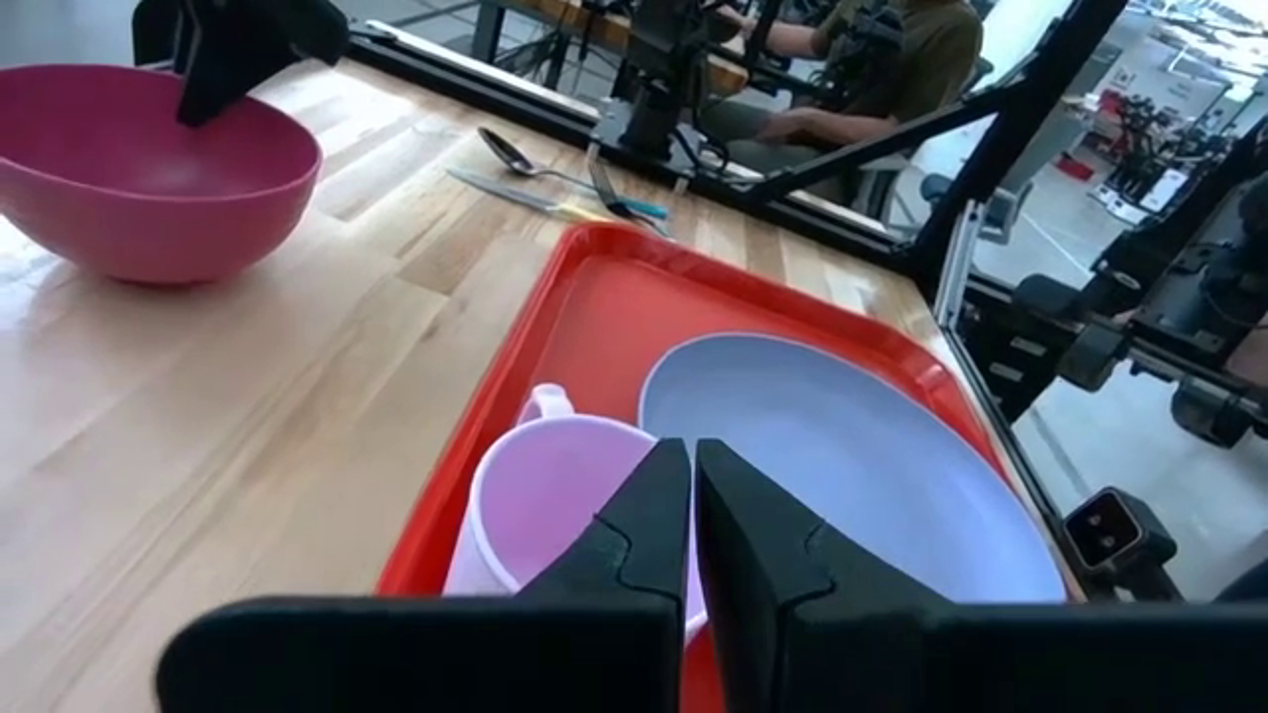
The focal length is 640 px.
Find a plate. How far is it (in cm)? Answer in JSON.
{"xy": [856, 448], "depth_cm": 43.5}
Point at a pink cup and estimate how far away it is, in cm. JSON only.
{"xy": [551, 472], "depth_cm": 23.7}
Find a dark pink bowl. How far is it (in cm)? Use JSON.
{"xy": [161, 201], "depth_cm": 27.4}
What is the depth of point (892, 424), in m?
0.45
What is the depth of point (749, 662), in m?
0.07
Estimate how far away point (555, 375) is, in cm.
39.9
